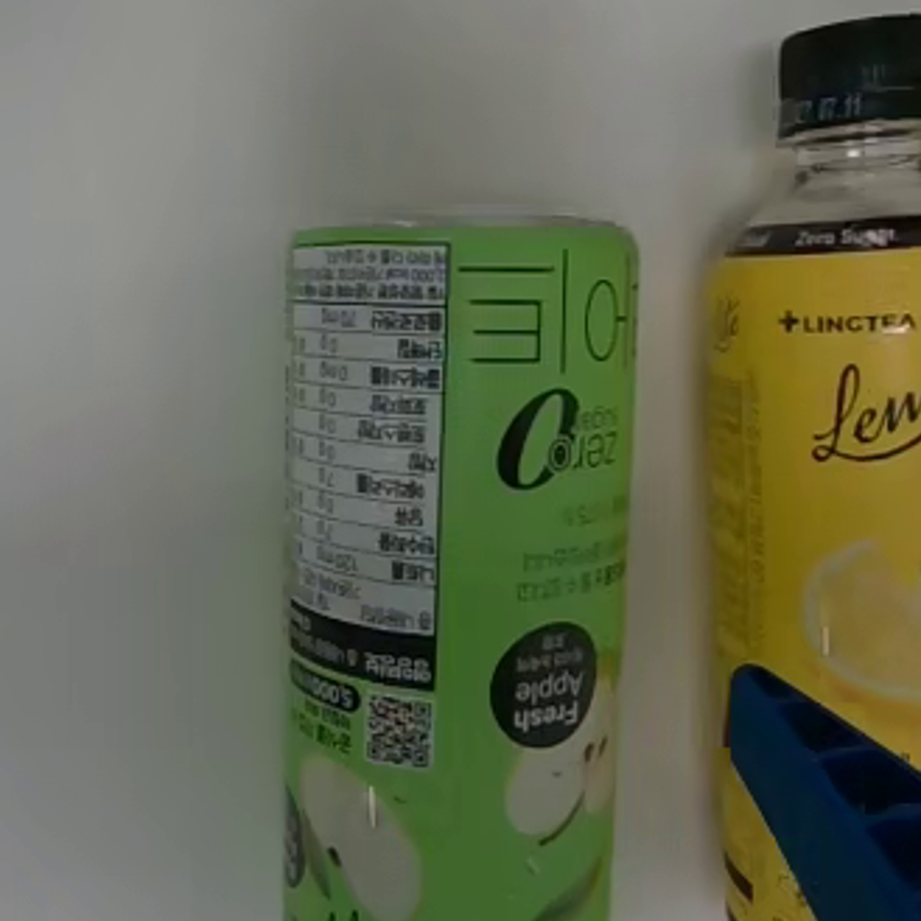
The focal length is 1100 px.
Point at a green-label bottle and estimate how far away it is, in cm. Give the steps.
Location: (466, 726)
Edge pixels: (286, 749), (614, 751)
Apparent size = √((614 − 286)² + (751 − 749)²) = 328 px
True size ≈ 5.8 cm
Depth = focal length × true size / apparent size = 1100 × 5.8 / 328 = 19.5 cm
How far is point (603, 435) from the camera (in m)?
0.183
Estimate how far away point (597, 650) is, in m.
0.187
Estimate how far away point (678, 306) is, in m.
0.251
